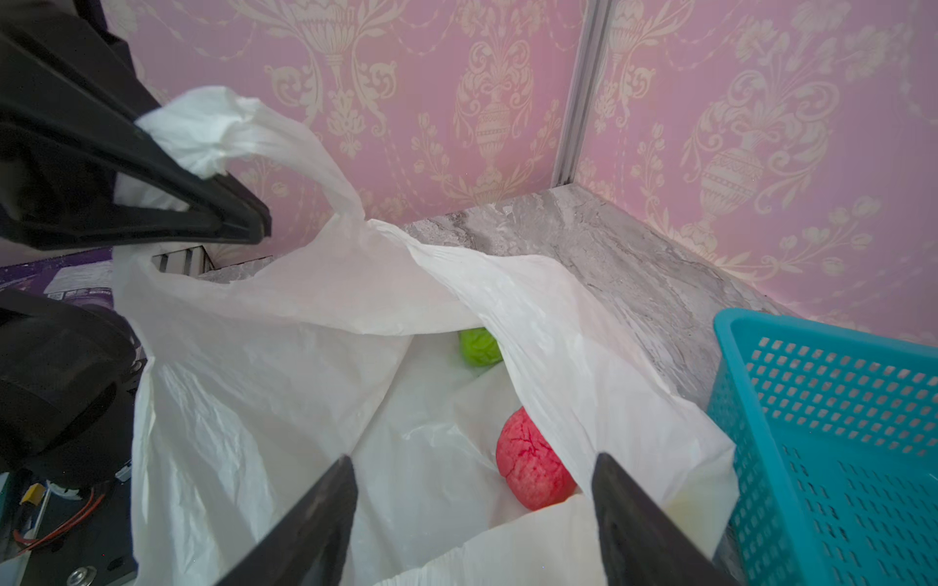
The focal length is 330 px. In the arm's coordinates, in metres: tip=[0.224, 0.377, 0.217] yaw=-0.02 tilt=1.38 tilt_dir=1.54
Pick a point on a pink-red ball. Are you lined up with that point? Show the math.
Pink-red ball: pixel (533, 467)
Going straight down, the gripper lands: below the image
Offset right in the image ≈ 0.055 m
Offset up in the image ≈ 0.072 m
Image right, in the arm's axes = (cos(yaw), sin(yaw)) = (cos(-0.02), sin(-0.02)) = (1.000, -0.020)
Image up, in the arm's axes = (-sin(yaw), cos(yaw)) = (0.020, 1.000)
Move = offset right · image right + offset up · image up = 0.055 · (1.000, -0.020) + 0.072 · (0.020, 1.000) = (0.056, 0.071) m
New position = tip + move = (0.224, 0.377) + (0.056, 0.071) = (0.280, 0.448) m
Length of the move = √(0.056² + 0.071²) = 0.090 m
Lined up (within 0.02 m)? 0.090 ≥ 0.02, so no
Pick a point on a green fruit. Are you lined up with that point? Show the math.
Green fruit: pixel (479, 345)
Going straight down, the gripper lands: below the image
Offset right in the image ≈ 0.019 m
Offset up in the image ≈ 0.192 m
Image right, in the arm's axes = (cos(yaw), sin(yaw)) = (cos(-0.02), sin(-0.02)) = (1.000, -0.020)
Image up, in the arm's axes = (-sin(yaw), cos(yaw)) = (0.020, 1.000)
Move = offset right · image right + offset up · image up = 0.019 · (1.000, -0.020) + 0.192 · (0.020, 1.000) = (0.023, 0.192) m
New position = tip + move = (0.224, 0.377) + (0.023, 0.192) = (0.247, 0.569) m
Length of the move = √(0.023² + 0.192²) = 0.193 m
Lined up (within 0.02 m)? 0.193 ≥ 0.02, so no
